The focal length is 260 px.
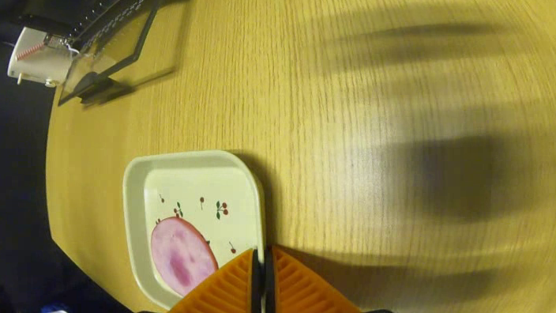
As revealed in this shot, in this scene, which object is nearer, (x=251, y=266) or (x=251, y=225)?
(x=251, y=266)

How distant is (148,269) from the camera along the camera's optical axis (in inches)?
7.32

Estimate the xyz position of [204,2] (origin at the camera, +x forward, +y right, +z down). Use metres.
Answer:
(0.207, -0.072, -0.179)

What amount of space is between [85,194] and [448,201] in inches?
15.98

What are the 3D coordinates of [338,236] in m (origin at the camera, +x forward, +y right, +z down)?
(0.133, 0.034, 0.051)

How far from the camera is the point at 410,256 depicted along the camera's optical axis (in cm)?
11.3

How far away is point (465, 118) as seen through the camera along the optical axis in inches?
4.16

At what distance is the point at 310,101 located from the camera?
0.148 m

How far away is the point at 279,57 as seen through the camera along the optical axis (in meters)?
0.161

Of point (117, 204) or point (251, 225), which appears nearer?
point (251, 225)

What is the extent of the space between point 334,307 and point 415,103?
11.8cm

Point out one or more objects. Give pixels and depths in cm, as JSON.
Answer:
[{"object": "square cream plate", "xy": [148, 174], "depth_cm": 19.6}, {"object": "bench", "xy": [384, 96], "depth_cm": 12.8}]

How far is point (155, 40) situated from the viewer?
0.234m

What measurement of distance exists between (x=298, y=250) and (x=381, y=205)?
5.7cm

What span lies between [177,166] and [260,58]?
0.108 meters

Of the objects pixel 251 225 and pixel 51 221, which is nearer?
pixel 251 225

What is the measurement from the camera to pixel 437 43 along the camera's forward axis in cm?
11.2

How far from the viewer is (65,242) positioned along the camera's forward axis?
342 millimetres
